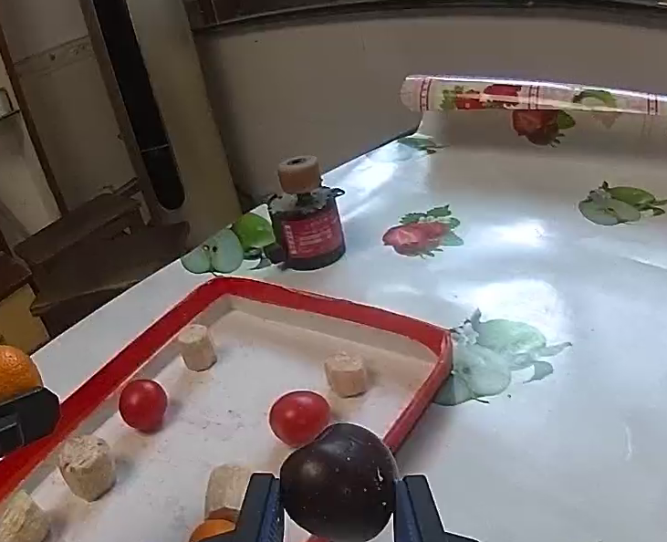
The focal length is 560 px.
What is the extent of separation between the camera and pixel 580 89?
1.671 feet

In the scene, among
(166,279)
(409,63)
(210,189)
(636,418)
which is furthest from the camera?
(210,189)

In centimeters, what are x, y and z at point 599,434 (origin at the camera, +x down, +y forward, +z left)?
(8.5, 27.1, -14.5)

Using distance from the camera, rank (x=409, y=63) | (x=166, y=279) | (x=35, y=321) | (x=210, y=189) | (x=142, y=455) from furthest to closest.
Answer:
(x=210, y=189), (x=35, y=321), (x=409, y=63), (x=166, y=279), (x=142, y=455)

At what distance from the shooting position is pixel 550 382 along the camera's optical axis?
1.027 feet

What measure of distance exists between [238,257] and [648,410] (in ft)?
1.177

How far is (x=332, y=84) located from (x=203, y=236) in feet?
2.592

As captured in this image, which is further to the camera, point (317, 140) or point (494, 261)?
point (317, 140)

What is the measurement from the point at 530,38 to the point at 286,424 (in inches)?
50.75

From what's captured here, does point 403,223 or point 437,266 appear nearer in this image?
point 437,266

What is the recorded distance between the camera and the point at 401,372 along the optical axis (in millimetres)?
344

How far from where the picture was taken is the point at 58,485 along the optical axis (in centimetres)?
30.9

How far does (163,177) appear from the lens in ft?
6.588

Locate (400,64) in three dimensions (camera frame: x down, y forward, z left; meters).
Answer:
(-0.615, 1.578, -0.194)

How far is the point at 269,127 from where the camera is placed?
2105 mm

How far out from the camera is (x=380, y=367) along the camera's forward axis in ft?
1.152

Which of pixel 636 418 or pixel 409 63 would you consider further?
pixel 409 63

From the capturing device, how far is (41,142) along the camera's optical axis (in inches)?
74.48

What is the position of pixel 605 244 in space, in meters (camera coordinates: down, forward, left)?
(-0.027, 0.430, -0.225)

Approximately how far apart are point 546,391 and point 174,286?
0.312 meters

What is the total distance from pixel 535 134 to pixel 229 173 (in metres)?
1.726

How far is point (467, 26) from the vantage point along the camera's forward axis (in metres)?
1.369

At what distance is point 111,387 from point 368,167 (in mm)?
373
